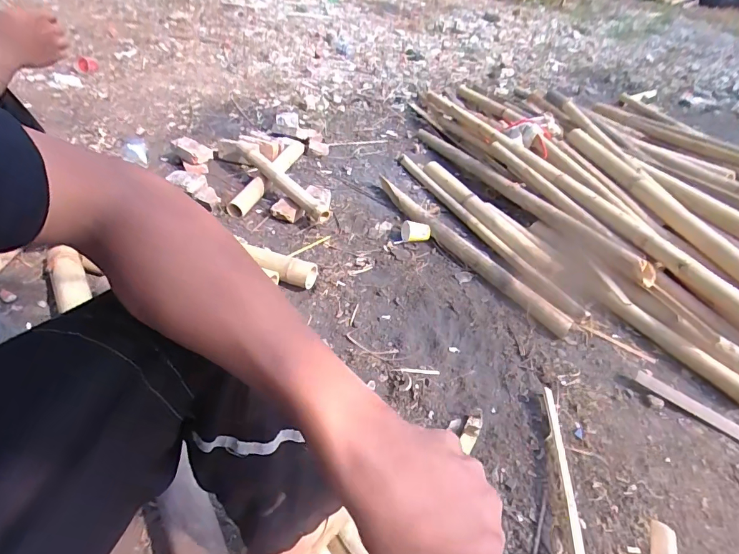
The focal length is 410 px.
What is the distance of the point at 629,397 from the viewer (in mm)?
921

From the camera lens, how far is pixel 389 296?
1.118 m

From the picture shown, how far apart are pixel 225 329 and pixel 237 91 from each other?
6.760 feet

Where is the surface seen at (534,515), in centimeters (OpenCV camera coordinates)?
(28.9, 41.8, 72.5)

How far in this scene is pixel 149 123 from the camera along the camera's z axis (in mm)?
1772

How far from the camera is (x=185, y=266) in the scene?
24.7cm

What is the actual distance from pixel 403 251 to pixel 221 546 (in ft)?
2.864

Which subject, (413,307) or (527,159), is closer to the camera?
(413,307)

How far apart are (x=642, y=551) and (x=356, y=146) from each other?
1578 millimetres

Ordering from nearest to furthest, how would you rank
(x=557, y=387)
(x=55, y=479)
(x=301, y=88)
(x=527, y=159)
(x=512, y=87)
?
(x=55, y=479)
(x=557, y=387)
(x=527, y=159)
(x=301, y=88)
(x=512, y=87)

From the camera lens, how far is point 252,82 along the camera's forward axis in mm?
2112

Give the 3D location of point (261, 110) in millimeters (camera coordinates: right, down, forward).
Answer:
(-484, -748, 1862)

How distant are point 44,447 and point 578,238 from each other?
133.2 centimetres

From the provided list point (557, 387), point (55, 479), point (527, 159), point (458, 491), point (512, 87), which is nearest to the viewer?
point (458, 491)

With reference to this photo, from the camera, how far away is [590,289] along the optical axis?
1.167 m

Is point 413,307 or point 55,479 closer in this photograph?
point 55,479

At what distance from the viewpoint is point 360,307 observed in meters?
1.091

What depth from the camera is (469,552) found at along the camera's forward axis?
230mm

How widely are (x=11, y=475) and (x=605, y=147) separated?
1.916m

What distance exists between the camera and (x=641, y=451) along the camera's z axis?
0.825 metres

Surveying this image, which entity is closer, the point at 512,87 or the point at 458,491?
the point at 458,491

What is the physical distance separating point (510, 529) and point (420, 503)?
622 mm

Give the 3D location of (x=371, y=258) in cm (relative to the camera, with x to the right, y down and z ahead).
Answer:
(0.5, -5.4, 122.5)
